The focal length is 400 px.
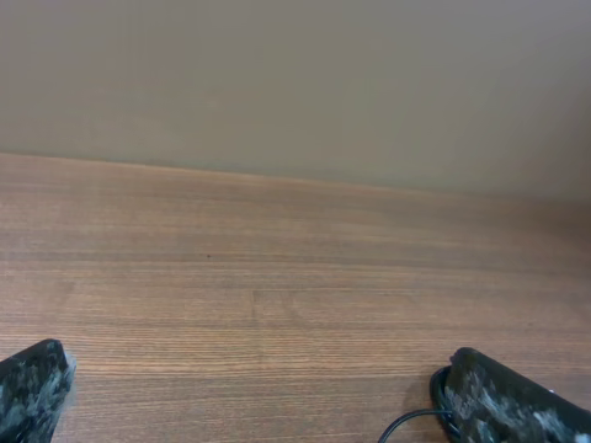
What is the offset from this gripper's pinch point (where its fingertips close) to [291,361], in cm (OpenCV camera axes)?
(0.4, 7.8, 22.5)

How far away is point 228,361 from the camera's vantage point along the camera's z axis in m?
0.31

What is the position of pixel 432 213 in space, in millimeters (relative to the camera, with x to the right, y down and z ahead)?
(208, -12, 627)

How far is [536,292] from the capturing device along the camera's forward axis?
48.7 centimetres

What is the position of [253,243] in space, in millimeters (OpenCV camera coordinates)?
(-50, 25, 457)

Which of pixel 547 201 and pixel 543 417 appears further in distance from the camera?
pixel 547 201

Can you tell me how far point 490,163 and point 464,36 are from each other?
0.23 meters

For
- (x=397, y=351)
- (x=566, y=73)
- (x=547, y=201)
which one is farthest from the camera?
(x=547, y=201)

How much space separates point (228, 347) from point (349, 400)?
0.10 meters

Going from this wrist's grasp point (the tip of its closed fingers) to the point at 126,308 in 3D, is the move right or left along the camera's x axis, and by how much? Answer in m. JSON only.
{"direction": "left", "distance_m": 0.136}

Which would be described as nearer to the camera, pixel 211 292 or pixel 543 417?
pixel 543 417

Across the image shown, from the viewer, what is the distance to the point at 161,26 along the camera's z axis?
50.9 cm

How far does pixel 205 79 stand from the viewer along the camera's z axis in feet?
1.82

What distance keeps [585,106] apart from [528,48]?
166 mm

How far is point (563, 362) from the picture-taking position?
38.8cm

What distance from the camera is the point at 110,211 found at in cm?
45.7

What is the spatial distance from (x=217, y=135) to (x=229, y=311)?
1.089 feet

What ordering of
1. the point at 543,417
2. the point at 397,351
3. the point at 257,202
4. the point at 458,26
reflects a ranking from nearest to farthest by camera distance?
1. the point at 543,417
2. the point at 397,351
3. the point at 257,202
4. the point at 458,26

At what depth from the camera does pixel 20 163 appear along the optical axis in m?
0.52

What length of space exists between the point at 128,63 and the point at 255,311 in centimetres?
38.7

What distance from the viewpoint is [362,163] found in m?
0.68

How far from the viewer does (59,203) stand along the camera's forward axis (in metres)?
0.45

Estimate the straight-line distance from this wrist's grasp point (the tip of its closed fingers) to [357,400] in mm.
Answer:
236

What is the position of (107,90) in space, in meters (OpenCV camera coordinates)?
(-0.260, -0.182, 0.533)

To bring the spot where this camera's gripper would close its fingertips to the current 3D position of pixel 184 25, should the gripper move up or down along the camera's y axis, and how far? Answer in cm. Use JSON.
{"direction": "up", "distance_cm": 29.3}

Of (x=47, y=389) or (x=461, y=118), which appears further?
(x=461, y=118)

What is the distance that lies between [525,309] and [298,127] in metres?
0.38
